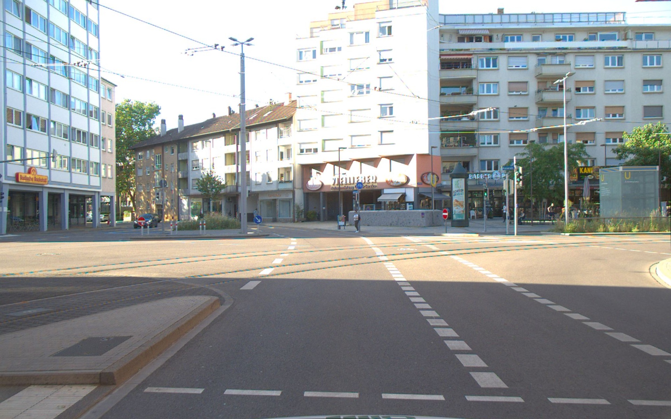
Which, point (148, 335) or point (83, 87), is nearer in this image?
point (148, 335)

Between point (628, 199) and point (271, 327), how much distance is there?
40.7 m

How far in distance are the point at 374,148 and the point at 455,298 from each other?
53433 mm

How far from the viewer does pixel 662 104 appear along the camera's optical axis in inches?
2488

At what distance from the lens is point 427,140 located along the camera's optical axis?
2333 inches

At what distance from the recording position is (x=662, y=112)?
6329 cm

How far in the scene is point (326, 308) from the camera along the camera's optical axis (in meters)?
8.85

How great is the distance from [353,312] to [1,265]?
1298 centimetres

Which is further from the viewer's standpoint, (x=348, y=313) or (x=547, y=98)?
(x=547, y=98)

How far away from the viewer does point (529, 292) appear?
10760 mm

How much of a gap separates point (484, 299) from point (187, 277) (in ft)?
23.2

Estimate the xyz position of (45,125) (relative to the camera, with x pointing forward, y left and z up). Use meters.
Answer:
(49.35, 25.85, 6.69)

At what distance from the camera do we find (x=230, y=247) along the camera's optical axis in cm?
2371

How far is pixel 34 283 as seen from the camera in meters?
12.3

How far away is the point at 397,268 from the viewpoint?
584 inches

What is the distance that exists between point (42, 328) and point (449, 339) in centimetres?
500

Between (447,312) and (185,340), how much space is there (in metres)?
4.12

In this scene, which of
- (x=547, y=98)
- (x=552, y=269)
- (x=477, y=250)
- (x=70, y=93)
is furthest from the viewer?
(x=547, y=98)

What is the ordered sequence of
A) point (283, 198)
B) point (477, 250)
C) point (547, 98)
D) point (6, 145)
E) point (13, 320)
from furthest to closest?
point (283, 198)
point (547, 98)
point (6, 145)
point (477, 250)
point (13, 320)

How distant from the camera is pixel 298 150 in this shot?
2756 inches

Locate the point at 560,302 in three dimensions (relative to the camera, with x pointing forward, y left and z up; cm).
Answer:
(975, -379, -159)

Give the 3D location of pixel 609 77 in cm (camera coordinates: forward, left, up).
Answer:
(6338, -3013, 1379)

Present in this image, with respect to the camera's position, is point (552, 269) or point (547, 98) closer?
point (552, 269)
